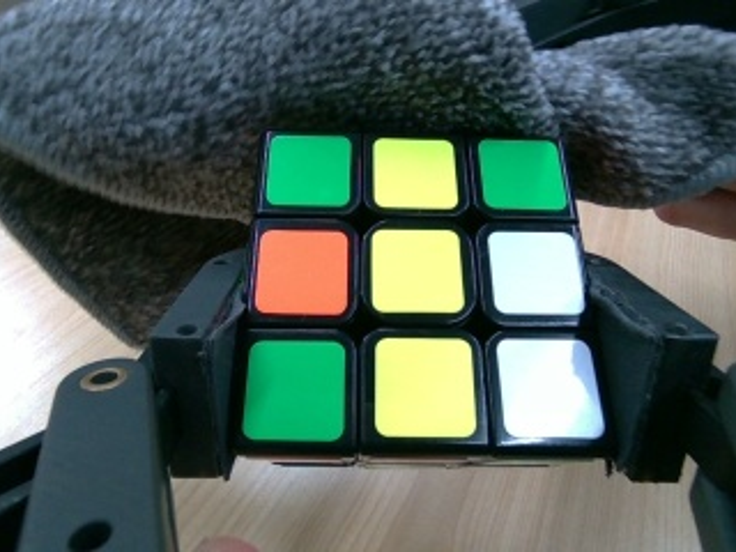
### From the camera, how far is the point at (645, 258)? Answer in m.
About 0.337 meters.

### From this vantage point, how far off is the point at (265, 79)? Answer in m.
About 0.114 meters.

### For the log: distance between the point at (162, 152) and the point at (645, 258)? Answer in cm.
About 32.2 centimeters.

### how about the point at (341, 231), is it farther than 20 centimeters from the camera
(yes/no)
No.

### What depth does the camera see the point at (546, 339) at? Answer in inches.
About 3.4 inches.

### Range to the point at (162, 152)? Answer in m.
About 0.116 meters.

